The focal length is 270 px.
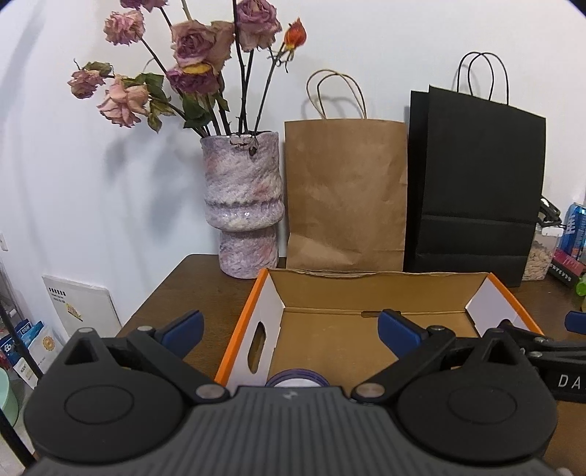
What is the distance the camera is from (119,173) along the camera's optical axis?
53.5 centimetres

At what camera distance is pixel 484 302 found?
0.31 meters

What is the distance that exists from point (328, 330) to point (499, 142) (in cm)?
39.1

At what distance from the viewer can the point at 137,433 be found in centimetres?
3.9

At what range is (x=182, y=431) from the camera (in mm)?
43

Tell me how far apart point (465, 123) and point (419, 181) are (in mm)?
122

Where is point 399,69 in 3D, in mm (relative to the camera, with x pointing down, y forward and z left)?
(-312, 387, -192)

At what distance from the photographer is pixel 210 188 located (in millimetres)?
401

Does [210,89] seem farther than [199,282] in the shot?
No

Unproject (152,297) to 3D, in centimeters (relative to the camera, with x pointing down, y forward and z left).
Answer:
(8.8, 40.8, 23.2)

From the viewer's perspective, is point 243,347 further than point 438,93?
No

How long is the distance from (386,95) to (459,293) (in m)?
0.35

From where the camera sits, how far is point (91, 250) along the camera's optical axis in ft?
2.09

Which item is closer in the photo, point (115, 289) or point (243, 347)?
point (243, 347)

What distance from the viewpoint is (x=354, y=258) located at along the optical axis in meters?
0.45

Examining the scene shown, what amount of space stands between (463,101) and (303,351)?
1.379ft

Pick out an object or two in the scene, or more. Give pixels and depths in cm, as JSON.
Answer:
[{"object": "brown paper bag", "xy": [346, 193], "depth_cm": 42.9}, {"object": "black paper bag", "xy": [476, 182], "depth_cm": 34.8}]

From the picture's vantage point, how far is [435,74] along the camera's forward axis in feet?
1.24
